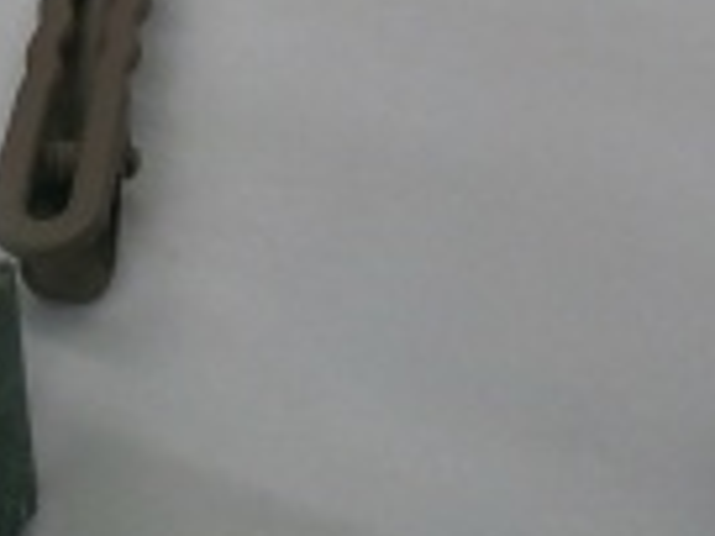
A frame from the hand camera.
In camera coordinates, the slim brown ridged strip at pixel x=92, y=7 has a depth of 118 millimetres.
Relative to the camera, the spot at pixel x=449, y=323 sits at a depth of 109 millimetres.
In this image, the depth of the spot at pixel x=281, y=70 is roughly 123 millimetres.
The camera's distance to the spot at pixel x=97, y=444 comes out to 103 millimetres.
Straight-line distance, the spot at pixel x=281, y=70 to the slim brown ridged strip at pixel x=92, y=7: 21 millimetres.
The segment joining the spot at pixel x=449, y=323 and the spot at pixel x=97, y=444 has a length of 34 millimetres.
